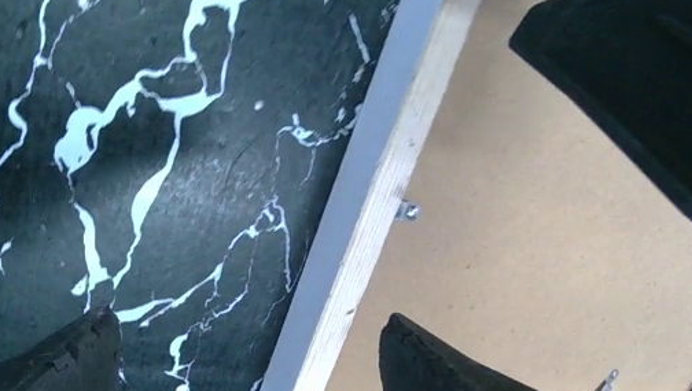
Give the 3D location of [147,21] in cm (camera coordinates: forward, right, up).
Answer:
(16.8, -5.7, 5.0)

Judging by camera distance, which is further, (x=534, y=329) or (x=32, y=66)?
(x=534, y=329)

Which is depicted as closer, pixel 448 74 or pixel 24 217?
pixel 24 217

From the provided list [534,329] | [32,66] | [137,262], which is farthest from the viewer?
[534,329]

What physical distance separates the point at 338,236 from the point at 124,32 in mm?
99

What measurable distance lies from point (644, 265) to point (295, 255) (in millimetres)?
203

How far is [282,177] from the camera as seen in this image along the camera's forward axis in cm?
21.0

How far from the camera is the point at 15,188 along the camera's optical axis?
16.3cm

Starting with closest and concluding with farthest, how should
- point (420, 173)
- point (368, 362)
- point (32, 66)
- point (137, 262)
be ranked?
point (32, 66) < point (137, 262) < point (420, 173) < point (368, 362)

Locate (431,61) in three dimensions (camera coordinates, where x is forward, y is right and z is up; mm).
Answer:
(202, 27, 43)

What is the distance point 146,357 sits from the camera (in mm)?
206

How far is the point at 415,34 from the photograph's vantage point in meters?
0.202

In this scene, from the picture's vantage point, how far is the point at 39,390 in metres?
0.086

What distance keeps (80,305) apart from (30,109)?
6.7 centimetres

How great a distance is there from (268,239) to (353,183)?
0.120ft

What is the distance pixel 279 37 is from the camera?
0.191 m

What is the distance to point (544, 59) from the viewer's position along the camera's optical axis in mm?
162

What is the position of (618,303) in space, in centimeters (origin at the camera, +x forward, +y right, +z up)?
(33.4, 14.3, -5.9)

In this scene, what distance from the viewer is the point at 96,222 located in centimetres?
18.0

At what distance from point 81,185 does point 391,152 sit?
10.1 centimetres

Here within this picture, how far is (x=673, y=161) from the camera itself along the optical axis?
13.1 cm
